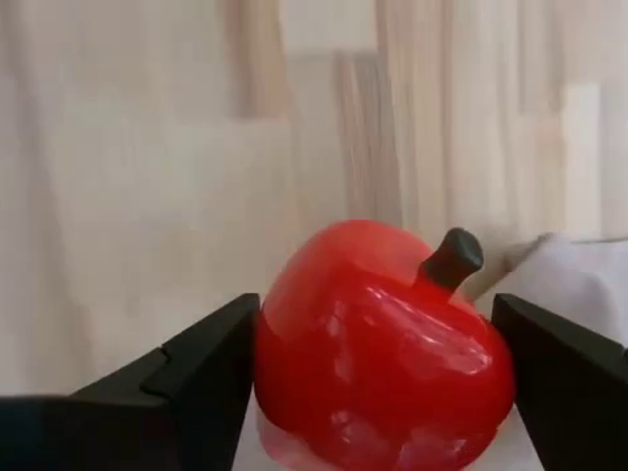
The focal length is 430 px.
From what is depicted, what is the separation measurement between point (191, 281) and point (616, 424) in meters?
0.156

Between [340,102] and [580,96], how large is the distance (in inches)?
5.07

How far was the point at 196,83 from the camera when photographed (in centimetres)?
17.6

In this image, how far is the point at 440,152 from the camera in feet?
0.650

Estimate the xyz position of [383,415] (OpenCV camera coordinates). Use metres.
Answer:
(0.013, 0.032, 0.075)

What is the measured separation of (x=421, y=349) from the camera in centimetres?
7.4

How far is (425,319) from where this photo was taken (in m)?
0.076

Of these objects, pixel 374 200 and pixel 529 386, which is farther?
pixel 374 200

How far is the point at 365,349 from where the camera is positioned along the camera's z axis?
0.075 meters

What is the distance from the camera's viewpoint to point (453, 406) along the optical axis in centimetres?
7.4

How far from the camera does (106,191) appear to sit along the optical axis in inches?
6.83

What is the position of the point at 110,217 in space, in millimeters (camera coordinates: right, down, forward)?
(-80, -7, 175)

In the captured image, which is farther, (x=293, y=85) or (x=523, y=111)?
(x=523, y=111)

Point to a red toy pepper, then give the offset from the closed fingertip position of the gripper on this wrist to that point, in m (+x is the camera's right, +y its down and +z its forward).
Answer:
[382, 353], offset (-0.007, 0.002, -0.033)

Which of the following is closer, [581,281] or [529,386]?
[529,386]

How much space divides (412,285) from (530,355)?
31 millimetres

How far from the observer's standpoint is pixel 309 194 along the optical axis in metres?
0.188

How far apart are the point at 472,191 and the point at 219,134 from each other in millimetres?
121
